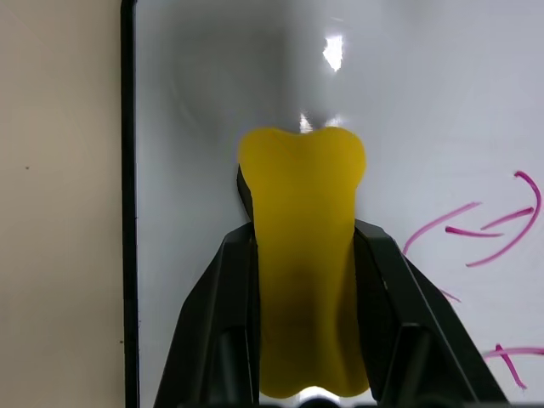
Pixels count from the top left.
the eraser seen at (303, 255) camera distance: 8.0 centimeters.
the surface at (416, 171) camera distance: 11.0 centimeters.
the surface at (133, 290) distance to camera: 10.6 centimeters.
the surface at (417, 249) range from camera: 11.2 centimeters.
